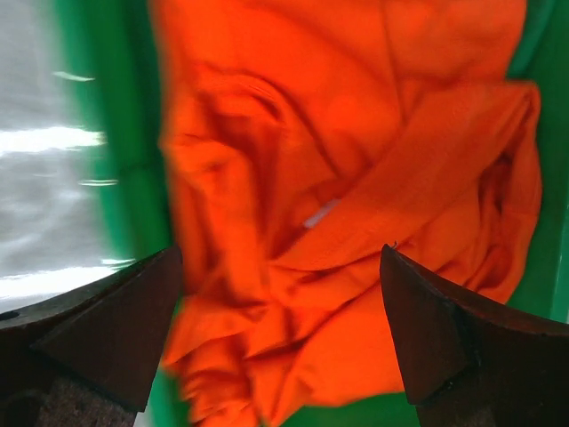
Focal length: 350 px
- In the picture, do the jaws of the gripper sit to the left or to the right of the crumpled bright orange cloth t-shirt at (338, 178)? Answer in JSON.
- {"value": "left"}
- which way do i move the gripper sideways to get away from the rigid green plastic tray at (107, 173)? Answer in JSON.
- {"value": "right"}
